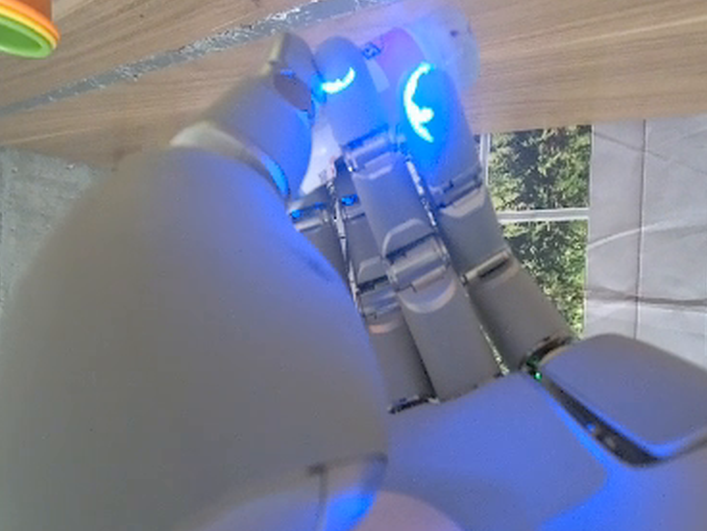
- pixel (629, 274)/pixel (454, 202) farther from lens: Pixel (629, 274).
- measured depth of pixel (133, 41): 14.9 inches.
- pixel (650, 293) to pixel (629, 274) straight line: 1.0 inches.
- nearest to cam (pixel (48, 197)|pixel (362, 2)): Pixel (362, 2).
- farther object (pixel (650, 293) | pixel (613, 33)): Pixel (650, 293).
